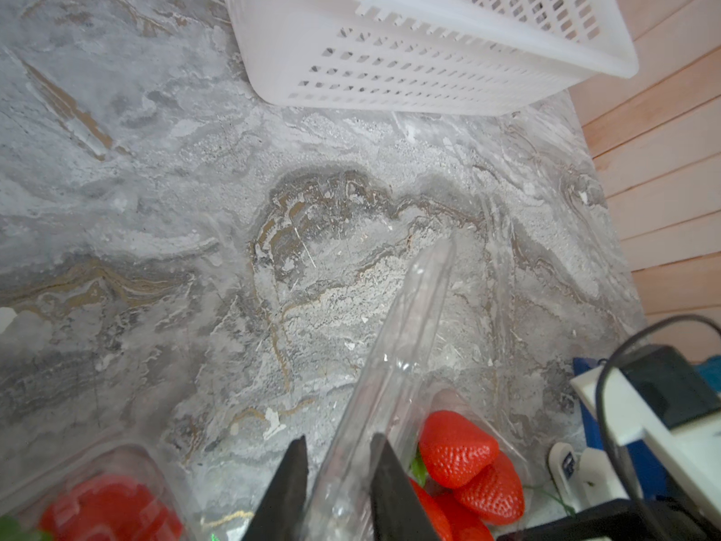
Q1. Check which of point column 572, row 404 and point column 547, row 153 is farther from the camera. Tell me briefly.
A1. Point column 547, row 153, it's more distant.

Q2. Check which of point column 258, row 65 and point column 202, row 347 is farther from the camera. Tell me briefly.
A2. Point column 258, row 65, it's more distant.

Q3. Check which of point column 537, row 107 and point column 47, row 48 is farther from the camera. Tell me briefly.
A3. Point column 537, row 107, it's more distant.

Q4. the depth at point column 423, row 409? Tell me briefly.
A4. Estimated at 0.201 m.

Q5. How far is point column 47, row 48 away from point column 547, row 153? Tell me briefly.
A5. 0.457 m

